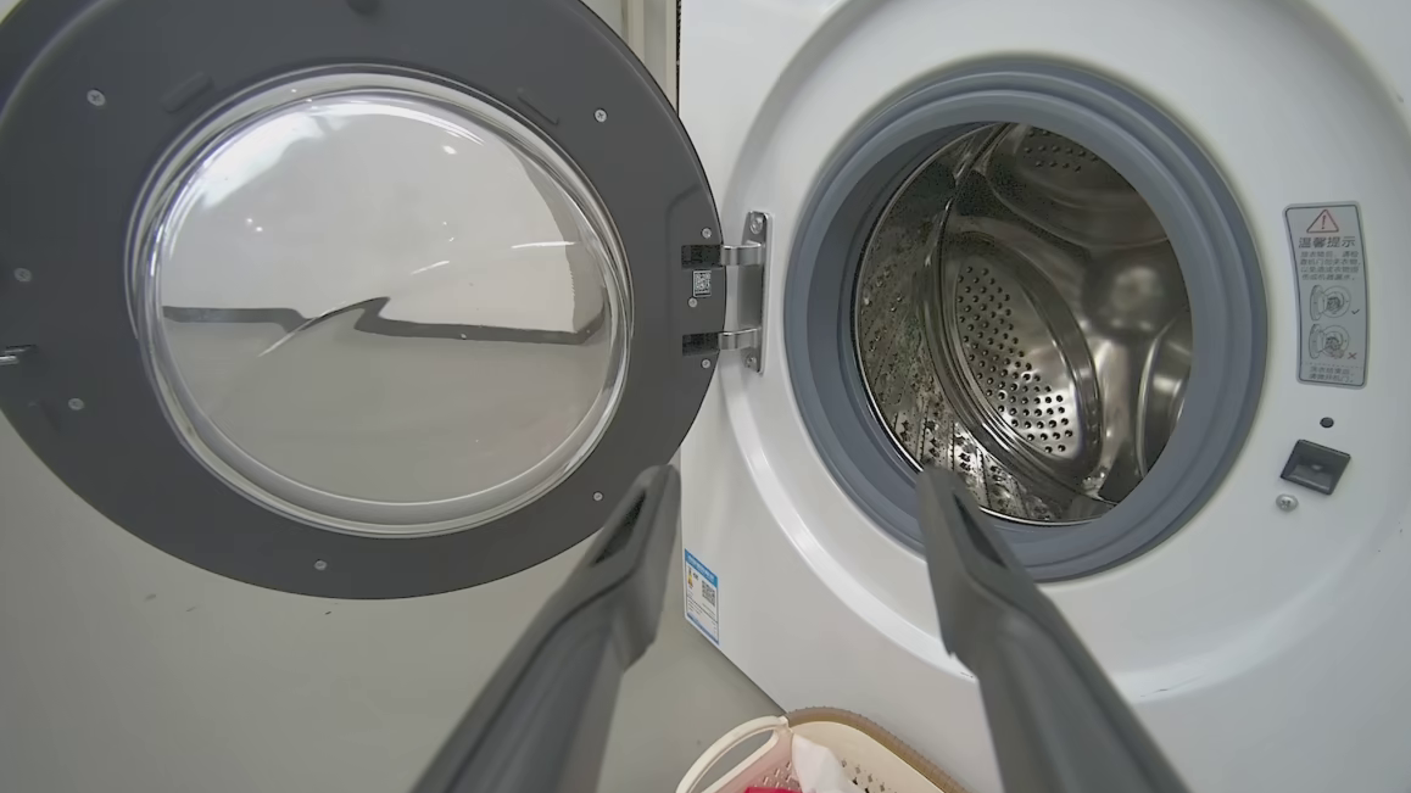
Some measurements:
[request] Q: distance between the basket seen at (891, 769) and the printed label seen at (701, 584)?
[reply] 29.2cm
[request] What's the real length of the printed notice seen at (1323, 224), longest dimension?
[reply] 8.1cm
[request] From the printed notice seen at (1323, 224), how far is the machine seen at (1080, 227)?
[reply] 39.0cm
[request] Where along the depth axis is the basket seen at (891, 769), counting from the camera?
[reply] 47.4cm
